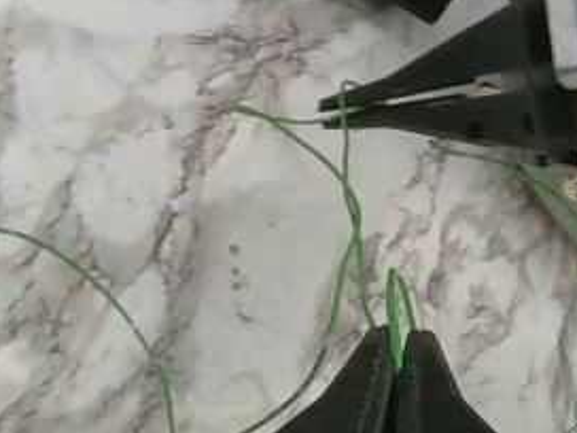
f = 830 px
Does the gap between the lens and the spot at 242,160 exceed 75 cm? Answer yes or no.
no
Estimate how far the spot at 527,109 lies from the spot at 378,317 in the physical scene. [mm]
234 mm
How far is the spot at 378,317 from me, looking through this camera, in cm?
48.3 cm
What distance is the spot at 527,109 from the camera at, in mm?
270 mm
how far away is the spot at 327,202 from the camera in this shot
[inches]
19.1 in
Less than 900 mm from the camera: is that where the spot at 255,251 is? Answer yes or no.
yes
